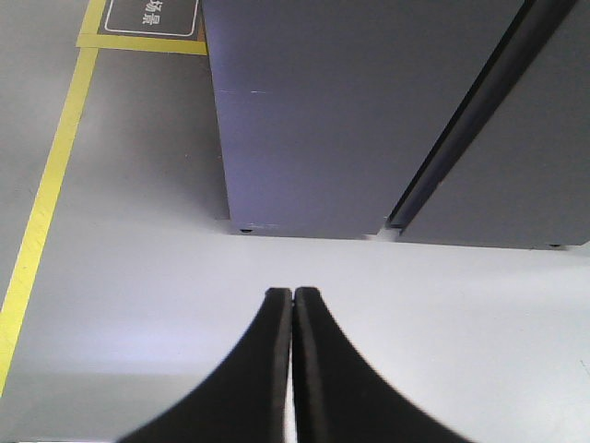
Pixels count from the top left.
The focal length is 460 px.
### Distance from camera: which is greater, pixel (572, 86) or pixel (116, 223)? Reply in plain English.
Pixel (116, 223) is deeper.

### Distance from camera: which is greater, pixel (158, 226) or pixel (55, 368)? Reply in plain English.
Pixel (158, 226) is deeper.

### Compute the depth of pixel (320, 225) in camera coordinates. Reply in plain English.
About 1.080 m.

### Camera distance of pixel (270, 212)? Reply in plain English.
1.016 m.

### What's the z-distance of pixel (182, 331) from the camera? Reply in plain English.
Estimated at 1.041 m.

